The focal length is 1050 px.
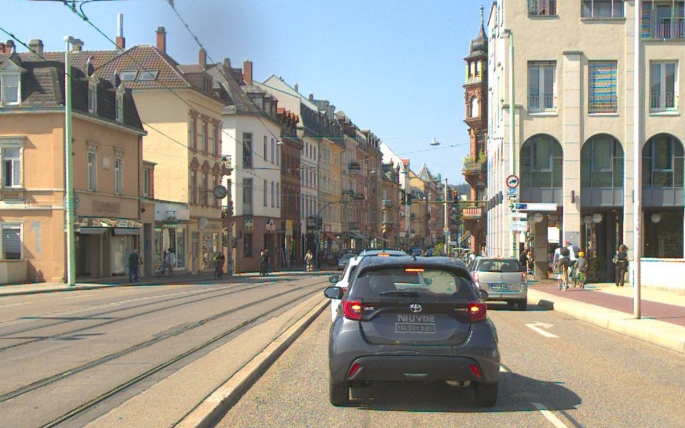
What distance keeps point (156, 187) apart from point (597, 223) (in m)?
30.4

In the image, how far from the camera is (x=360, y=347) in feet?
33.6

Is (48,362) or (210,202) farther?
(210,202)

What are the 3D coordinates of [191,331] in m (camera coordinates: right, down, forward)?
(-2.86, 2.13, 20.05)

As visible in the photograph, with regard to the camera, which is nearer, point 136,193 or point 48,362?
point 48,362

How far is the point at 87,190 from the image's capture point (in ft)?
181

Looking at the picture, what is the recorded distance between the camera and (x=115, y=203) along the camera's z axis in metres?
58.9

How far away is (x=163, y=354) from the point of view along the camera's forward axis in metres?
15.3

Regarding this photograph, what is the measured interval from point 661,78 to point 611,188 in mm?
5460

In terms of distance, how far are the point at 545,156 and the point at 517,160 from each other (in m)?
1.47

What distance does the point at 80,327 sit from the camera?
845 inches

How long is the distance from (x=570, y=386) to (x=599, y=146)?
38.6 metres

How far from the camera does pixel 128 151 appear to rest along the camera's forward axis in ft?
201

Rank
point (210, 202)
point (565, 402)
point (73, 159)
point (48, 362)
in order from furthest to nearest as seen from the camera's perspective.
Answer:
point (210, 202), point (73, 159), point (48, 362), point (565, 402)

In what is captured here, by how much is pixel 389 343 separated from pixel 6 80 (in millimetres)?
46514

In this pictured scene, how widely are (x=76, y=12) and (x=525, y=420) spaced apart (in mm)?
10655

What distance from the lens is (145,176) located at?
6492 centimetres

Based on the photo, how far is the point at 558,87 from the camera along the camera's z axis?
1934 inches

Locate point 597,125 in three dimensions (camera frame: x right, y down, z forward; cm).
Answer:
(1199, -398, 4892)

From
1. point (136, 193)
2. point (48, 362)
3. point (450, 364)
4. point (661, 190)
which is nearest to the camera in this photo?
point (450, 364)

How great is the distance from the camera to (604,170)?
49.1 meters

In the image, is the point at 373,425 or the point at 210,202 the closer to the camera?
the point at 373,425

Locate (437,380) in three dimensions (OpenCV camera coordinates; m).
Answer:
(1.01, 1.69, 11.09)
